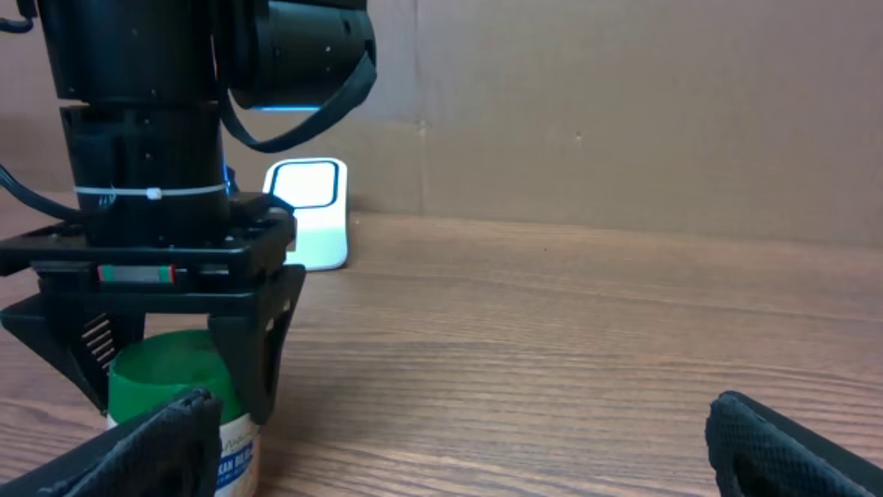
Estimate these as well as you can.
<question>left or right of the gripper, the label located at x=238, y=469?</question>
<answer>left</answer>
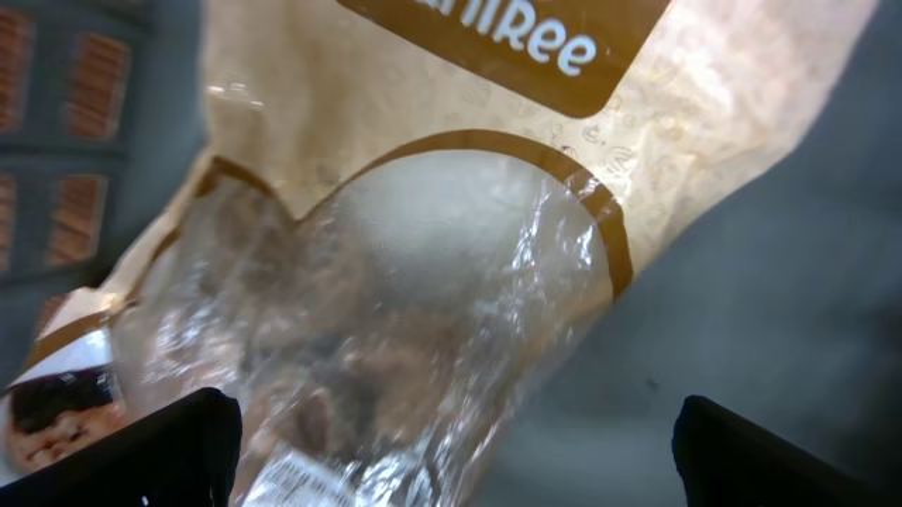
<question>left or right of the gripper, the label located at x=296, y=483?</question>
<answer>left</answer>
